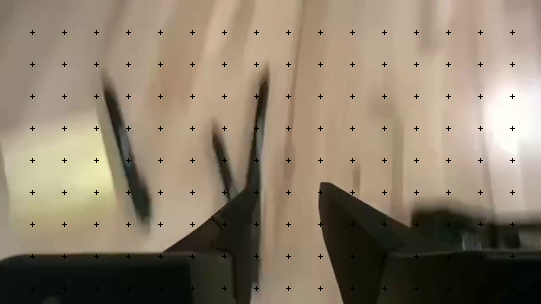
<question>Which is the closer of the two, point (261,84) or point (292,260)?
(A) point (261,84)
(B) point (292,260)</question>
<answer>B</answer>
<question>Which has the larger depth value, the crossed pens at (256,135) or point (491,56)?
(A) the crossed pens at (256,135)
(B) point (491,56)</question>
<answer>B</answer>
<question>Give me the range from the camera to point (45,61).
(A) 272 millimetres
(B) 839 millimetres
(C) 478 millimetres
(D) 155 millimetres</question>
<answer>A</answer>
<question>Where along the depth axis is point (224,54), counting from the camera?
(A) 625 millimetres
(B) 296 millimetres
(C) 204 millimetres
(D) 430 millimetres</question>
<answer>B</answer>
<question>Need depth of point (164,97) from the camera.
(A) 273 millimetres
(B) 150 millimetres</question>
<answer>A</answer>
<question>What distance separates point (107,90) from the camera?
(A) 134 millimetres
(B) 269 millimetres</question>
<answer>B</answer>
